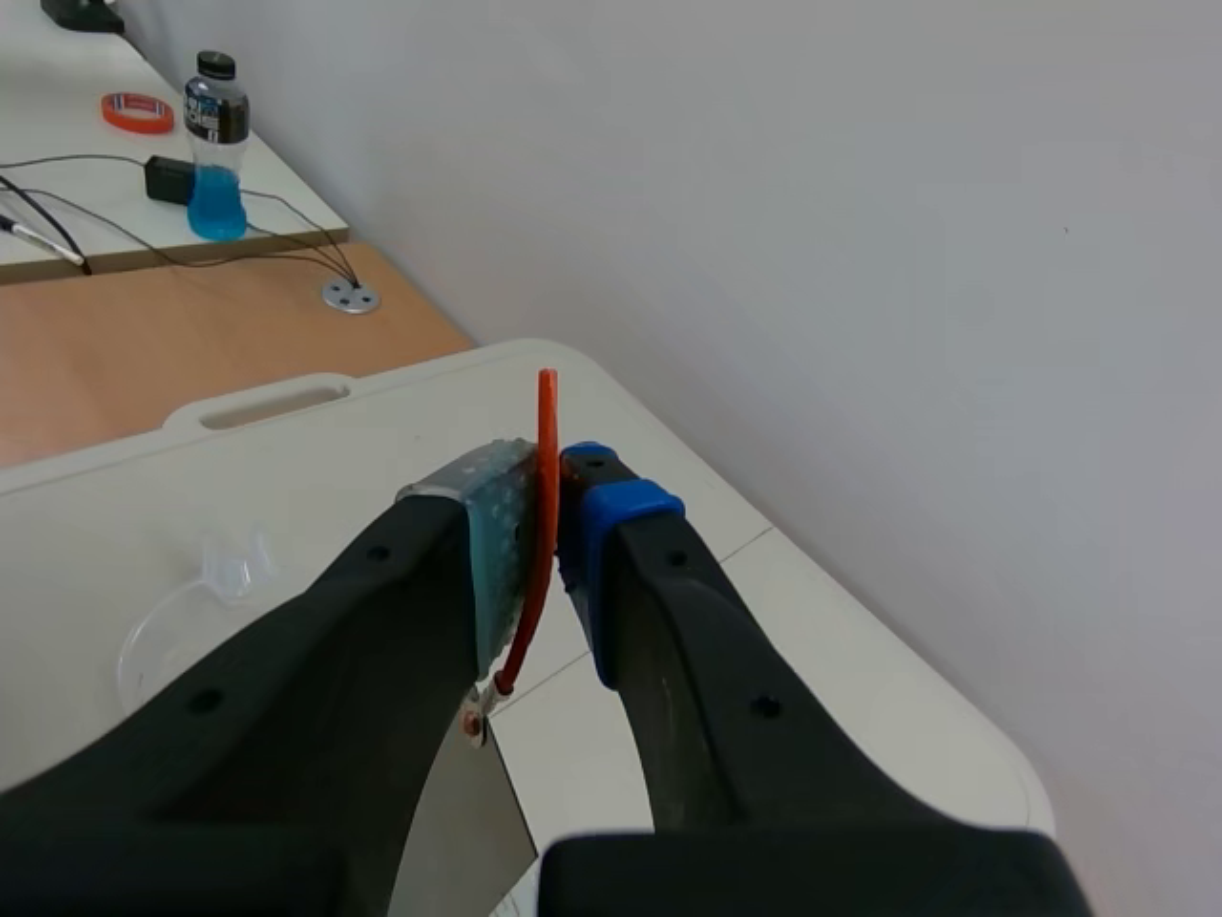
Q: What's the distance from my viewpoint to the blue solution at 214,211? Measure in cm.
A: 94.8cm from the camera.
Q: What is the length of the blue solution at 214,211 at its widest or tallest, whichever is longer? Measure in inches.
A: Around 3.5in, longest side.
